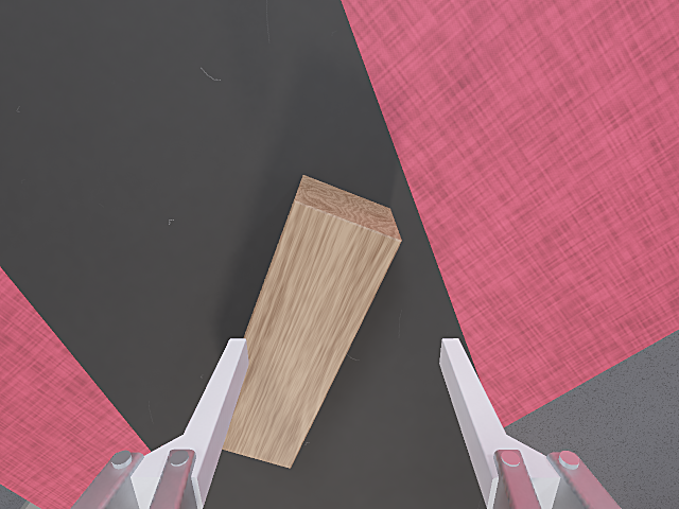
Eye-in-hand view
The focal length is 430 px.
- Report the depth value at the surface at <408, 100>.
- 7.8 inches.
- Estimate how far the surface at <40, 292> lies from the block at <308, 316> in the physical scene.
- They're about 6.3 inches apart.
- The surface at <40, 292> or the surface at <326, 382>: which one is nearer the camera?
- The surface at <326, 382> is nearer the lens.
